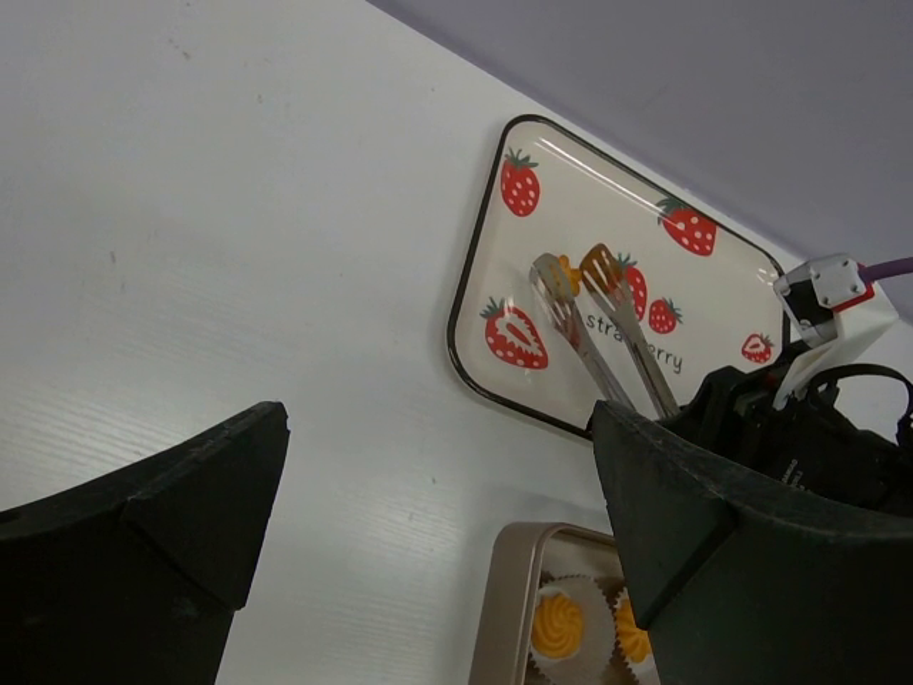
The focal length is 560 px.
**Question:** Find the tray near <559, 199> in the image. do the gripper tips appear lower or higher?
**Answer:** lower

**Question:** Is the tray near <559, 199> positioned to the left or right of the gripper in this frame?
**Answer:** right

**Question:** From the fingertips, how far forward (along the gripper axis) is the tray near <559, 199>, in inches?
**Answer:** 13.0 in

